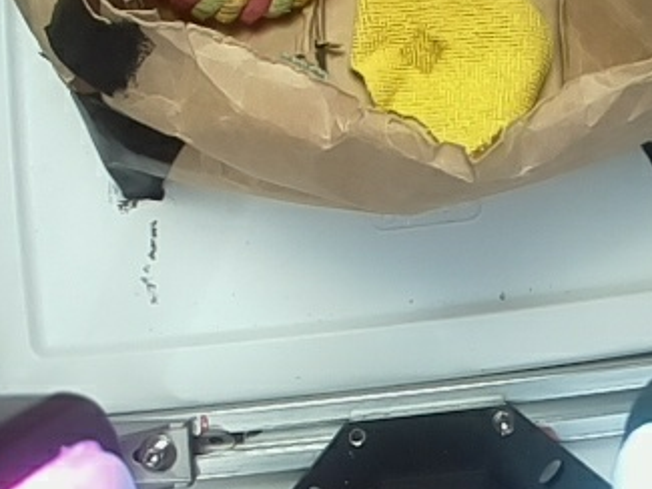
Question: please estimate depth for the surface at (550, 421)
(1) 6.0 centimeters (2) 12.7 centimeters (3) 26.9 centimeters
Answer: 3

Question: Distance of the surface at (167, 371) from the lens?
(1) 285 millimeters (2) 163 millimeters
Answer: 1

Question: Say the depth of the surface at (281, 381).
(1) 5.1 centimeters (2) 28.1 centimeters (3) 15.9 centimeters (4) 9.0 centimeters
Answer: 2

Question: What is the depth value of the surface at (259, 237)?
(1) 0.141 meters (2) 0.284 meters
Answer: 2

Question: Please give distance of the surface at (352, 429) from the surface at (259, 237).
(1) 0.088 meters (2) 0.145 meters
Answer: 1

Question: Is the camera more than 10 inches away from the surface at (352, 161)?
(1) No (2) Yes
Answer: 1

